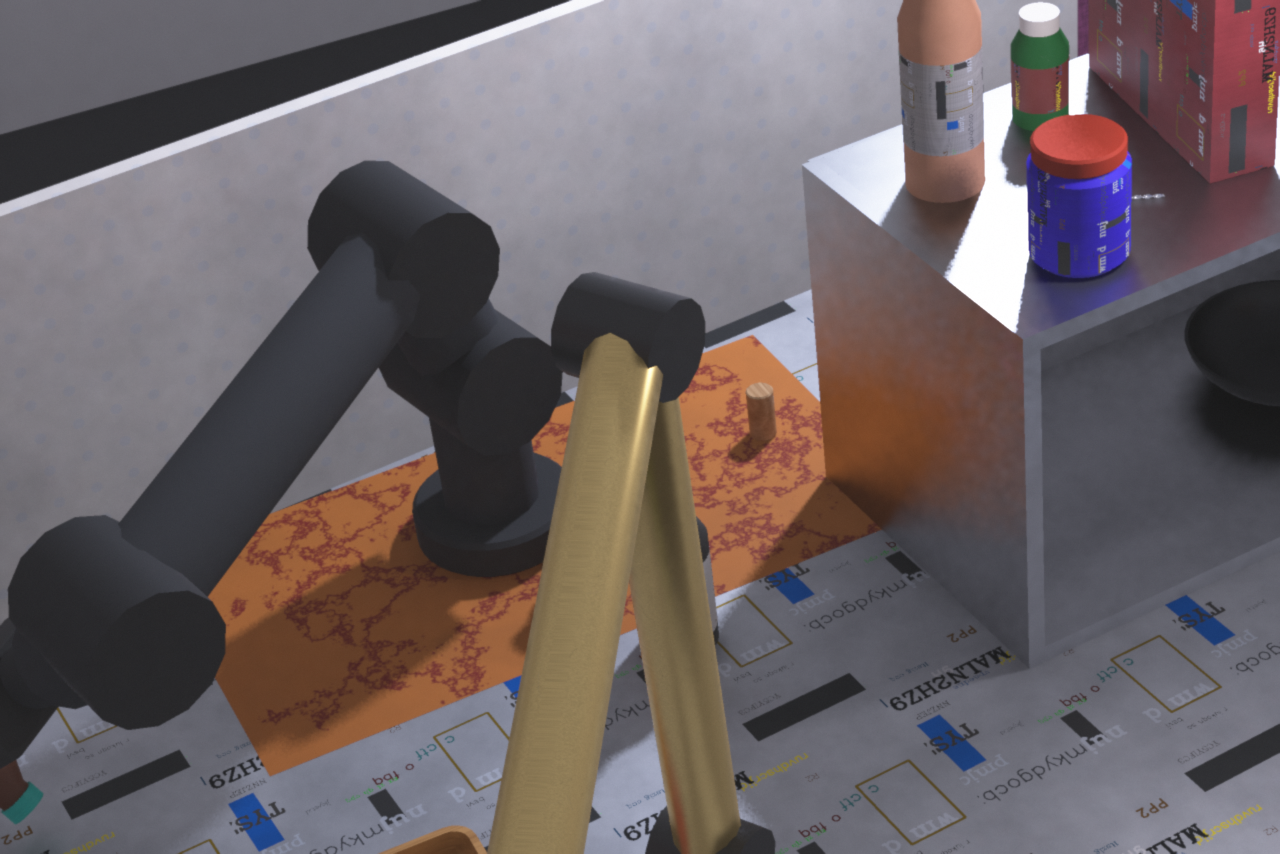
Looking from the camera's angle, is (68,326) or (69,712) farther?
(68,326)

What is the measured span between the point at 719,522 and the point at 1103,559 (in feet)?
1.035

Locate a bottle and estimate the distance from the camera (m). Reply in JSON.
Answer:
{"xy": [1039, 67], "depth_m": 1.967}

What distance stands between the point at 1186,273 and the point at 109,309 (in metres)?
1.055

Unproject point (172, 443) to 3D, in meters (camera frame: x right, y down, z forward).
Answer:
(-0.452, 0.016, 2.530)

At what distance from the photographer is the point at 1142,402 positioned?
2.187m

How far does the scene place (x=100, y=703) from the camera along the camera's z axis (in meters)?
1.665

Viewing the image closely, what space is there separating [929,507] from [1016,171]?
0.266m

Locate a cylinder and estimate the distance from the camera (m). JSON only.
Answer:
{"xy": [761, 411], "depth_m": 2.202}

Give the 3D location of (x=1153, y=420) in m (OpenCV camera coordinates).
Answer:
(0.425, -0.005, 2.166)

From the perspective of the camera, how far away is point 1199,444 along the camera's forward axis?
213.4 cm

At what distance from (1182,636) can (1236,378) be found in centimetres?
31.0

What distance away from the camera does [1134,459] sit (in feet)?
6.978

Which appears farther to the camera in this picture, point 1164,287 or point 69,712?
point 69,712

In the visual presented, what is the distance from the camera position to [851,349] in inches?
80.21

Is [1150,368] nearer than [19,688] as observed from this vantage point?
No

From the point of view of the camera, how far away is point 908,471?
6.645 ft

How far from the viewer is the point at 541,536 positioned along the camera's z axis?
6.898 ft

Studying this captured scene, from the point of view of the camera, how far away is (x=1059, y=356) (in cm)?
223.9
